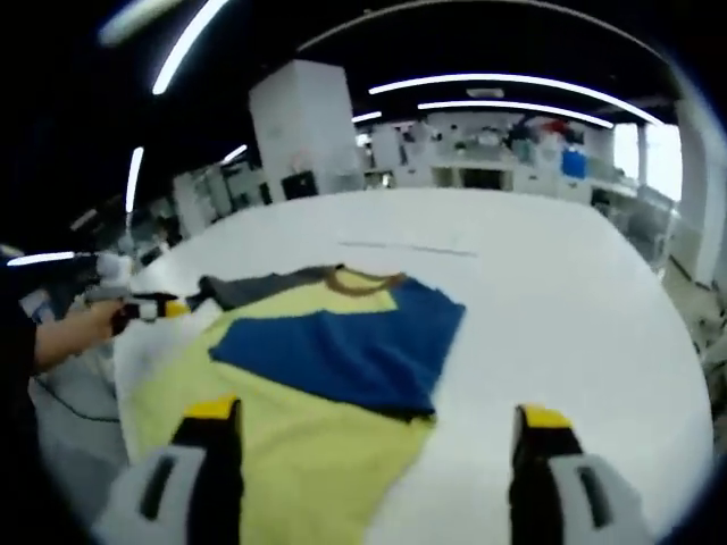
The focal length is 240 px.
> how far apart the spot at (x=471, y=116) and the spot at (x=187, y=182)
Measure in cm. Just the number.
710.9
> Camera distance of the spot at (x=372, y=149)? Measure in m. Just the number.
2.180
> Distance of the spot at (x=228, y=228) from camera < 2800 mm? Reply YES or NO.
YES
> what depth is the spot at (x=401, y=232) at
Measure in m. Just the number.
0.526
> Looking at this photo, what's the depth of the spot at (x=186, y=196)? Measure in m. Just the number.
3.892
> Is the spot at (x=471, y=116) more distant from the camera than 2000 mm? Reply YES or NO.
YES
